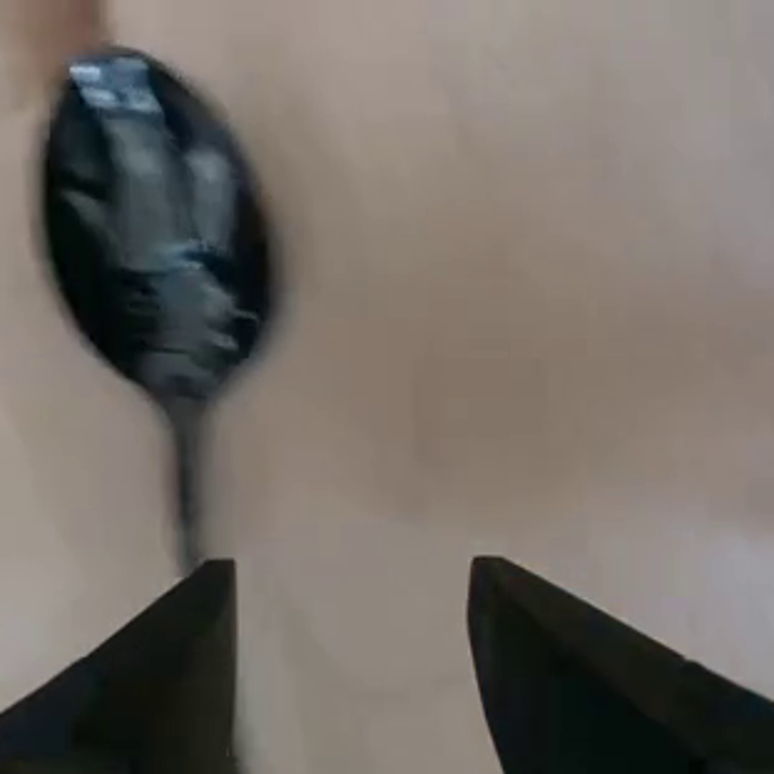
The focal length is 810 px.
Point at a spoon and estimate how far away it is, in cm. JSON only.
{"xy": [155, 237], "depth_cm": 12.5}
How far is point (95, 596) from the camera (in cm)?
15.7
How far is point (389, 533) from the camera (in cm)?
13.9
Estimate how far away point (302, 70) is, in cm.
12.5
